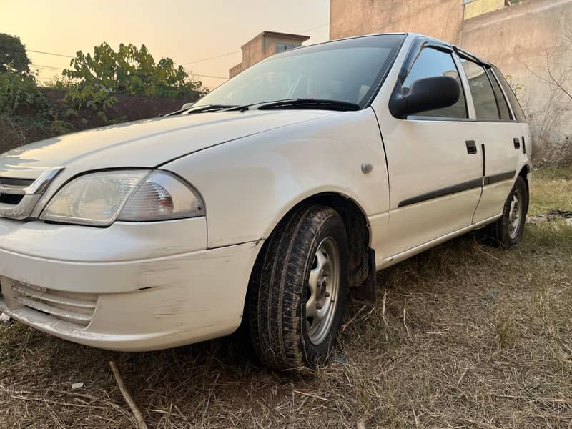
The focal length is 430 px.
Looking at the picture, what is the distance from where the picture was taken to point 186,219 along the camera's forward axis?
1.29 metres

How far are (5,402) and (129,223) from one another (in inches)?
35.8

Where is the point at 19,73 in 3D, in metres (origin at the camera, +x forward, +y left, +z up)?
(9.30, 5.72, 3.03)

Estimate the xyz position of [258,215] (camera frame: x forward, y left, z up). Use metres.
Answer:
(1.43, 0.09, 0.00)

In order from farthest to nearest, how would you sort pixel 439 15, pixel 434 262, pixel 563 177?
pixel 439 15, pixel 563 177, pixel 434 262

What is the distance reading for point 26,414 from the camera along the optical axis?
149 centimetres

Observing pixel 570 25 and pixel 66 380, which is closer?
pixel 66 380

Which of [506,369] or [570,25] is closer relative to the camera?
[506,369]

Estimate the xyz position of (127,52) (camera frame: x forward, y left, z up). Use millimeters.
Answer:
(11242, 4108, 4201)

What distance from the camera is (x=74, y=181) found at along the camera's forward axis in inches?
54.8

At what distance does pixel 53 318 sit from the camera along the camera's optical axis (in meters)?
1.41

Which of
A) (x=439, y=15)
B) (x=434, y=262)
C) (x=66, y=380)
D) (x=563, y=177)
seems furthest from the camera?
(x=439, y=15)

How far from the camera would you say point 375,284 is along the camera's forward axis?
2041 mm

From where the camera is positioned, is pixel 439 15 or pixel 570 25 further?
pixel 439 15

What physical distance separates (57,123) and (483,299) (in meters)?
8.80

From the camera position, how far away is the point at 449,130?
97.9 inches

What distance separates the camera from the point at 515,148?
11.1 feet

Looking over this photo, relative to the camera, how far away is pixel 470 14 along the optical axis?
11312mm

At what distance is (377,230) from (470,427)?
85 cm

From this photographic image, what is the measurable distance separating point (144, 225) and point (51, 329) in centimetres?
49

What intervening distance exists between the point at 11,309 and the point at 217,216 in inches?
32.6

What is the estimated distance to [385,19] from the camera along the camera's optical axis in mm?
14625

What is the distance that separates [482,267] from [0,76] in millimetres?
9371
